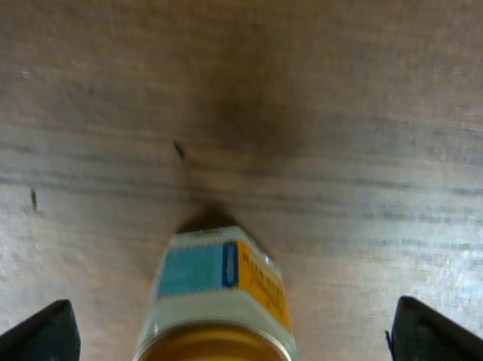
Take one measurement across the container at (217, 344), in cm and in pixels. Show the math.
True span ≈ 3.8 cm
Edges: (149, 312), (287, 310)
Span in the image = √((287 - 149)² + (312 - 310)²) = 138 px
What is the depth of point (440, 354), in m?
0.07
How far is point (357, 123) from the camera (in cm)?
11.3
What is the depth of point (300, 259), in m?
0.13
